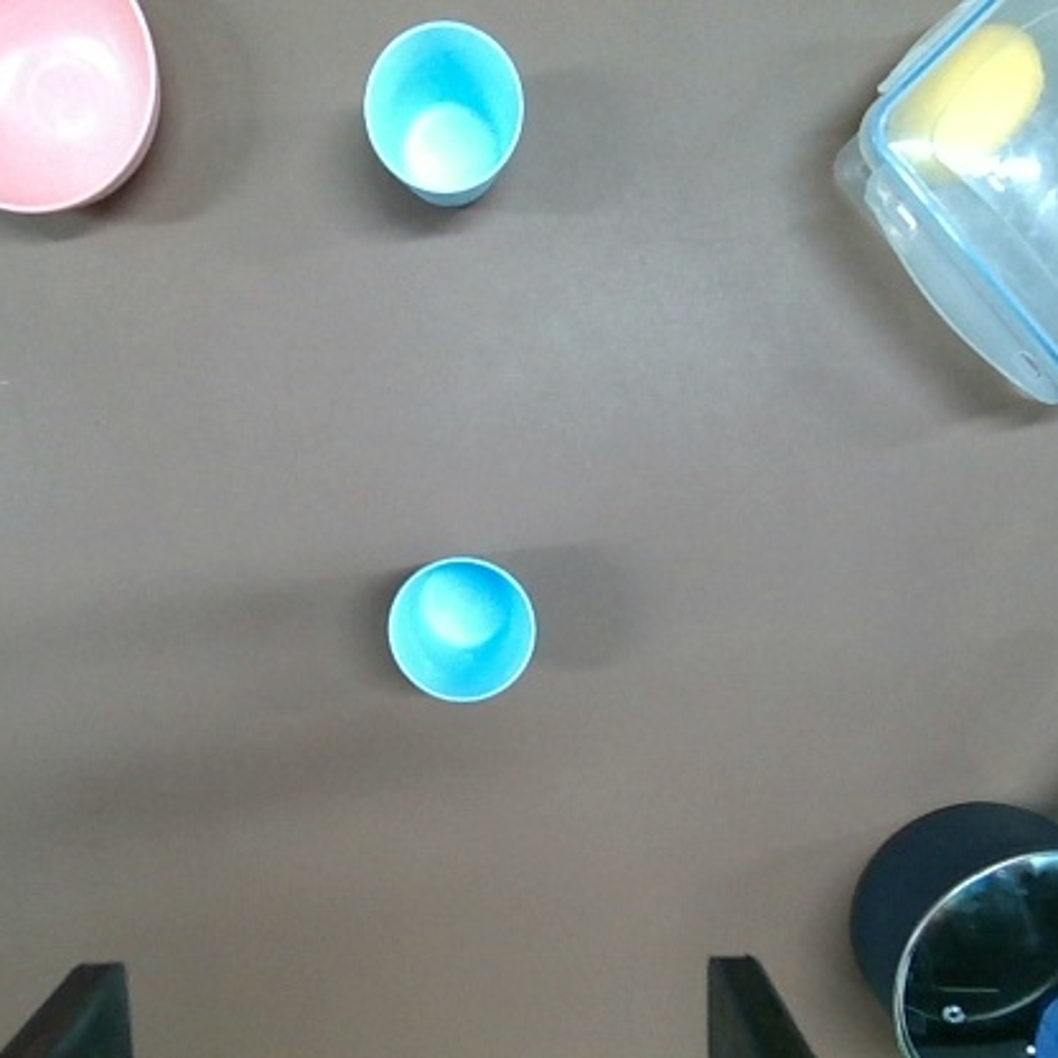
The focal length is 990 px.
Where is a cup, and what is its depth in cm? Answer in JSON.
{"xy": [443, 103], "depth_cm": 53.8}
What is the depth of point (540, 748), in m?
0.614
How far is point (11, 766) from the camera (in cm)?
61.6
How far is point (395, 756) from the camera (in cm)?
61.5
